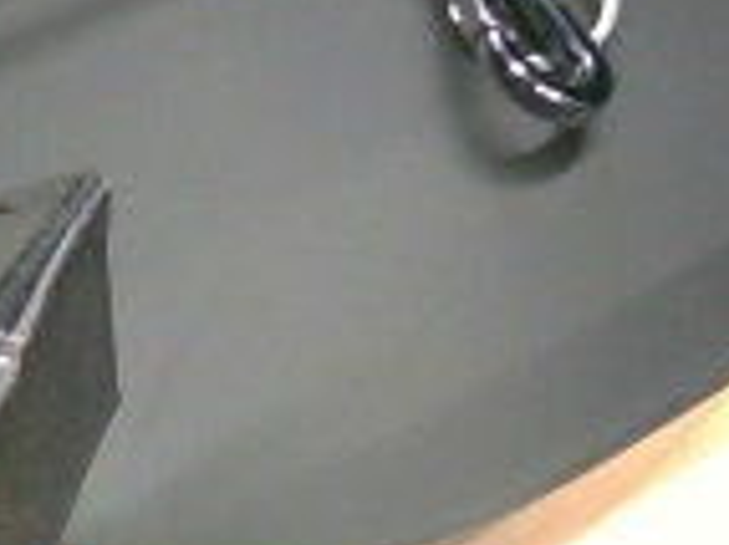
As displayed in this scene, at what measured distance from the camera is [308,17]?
0.606 feet

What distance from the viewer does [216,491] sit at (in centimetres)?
15.4

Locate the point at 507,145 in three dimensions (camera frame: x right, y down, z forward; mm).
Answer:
(23, -21, 180)

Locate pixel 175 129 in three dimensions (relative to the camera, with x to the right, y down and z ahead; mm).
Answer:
(-30, -23, 173)

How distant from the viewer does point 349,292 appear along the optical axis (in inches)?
6.58

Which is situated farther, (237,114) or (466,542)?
(237,114)

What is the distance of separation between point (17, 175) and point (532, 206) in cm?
8.0

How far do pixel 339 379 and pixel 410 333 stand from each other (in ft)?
0.042

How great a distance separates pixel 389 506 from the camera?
0.512ft

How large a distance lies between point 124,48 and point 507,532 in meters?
0.095

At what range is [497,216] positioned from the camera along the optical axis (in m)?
0.175

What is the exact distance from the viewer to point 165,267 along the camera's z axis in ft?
0.540

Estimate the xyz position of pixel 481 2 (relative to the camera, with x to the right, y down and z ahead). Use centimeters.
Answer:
(1.9, -4.4, 17.8)

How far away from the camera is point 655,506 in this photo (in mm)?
161

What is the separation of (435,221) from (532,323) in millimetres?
22

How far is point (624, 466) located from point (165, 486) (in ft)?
0.214

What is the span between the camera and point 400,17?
18.7 cm

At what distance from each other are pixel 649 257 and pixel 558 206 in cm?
1.6

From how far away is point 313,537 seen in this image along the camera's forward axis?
15.3 cm
